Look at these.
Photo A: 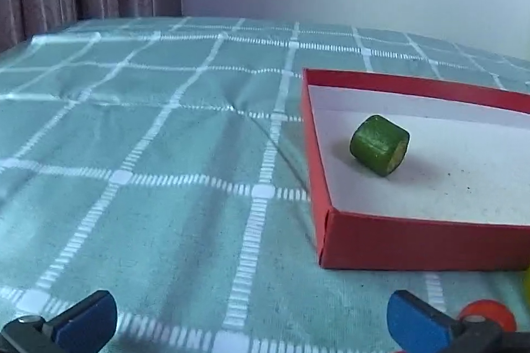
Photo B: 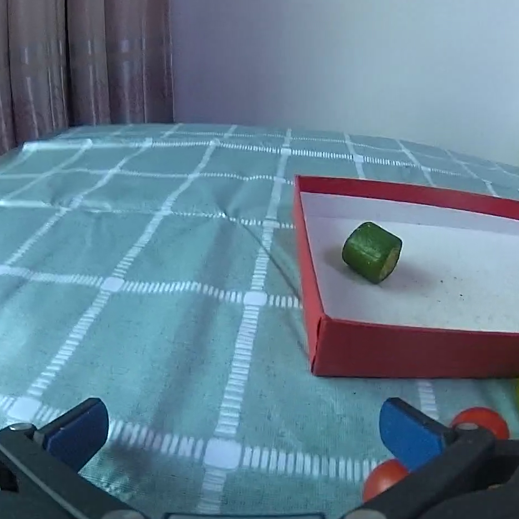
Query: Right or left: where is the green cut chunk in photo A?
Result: Right
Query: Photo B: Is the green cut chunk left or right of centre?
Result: Right
